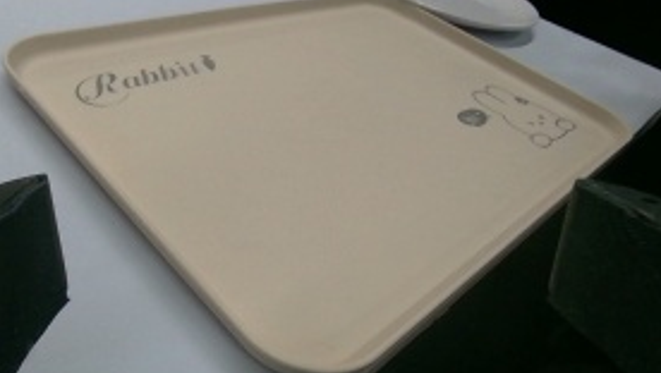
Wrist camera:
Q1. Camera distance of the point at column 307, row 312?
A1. 8.2 inches

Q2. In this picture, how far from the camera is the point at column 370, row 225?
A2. 10.3 inches

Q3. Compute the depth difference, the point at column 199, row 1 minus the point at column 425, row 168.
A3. 4.6 inches

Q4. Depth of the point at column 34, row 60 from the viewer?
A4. 11.4 inches

